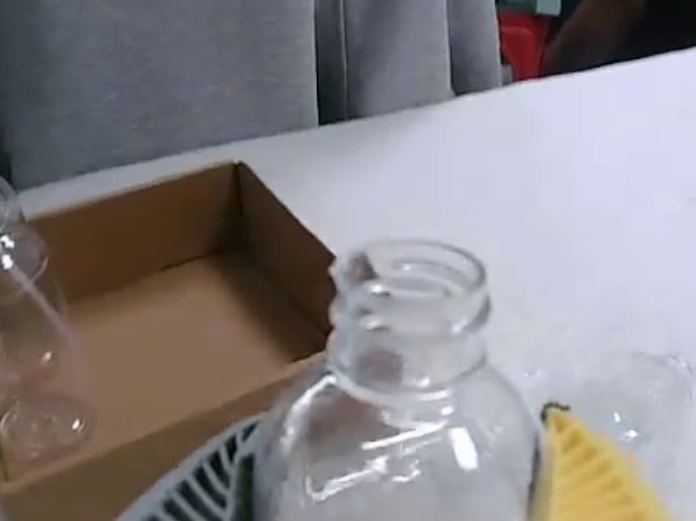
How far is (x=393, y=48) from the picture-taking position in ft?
1.76

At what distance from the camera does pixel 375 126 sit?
0.63 m

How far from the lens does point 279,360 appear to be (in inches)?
14.89

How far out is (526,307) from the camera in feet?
1.38

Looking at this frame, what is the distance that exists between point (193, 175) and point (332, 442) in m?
0.32

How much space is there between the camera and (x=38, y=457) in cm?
30.6

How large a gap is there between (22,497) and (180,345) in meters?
0.15

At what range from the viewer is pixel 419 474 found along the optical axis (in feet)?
0.33

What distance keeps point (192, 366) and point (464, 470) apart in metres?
0.29

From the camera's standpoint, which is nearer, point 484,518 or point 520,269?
point 484,518

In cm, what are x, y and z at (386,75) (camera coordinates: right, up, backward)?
(2.8, 13.3, -54.7)

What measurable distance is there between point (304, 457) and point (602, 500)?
42 mm

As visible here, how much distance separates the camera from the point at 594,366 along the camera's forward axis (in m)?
0.38

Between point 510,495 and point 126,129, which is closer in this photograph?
point 510,495

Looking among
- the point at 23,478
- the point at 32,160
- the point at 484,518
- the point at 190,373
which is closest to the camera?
the point at 484,518

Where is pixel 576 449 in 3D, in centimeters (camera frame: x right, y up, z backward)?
(3.5, -2.9, -11.1)

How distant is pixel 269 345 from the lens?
15.29 inches
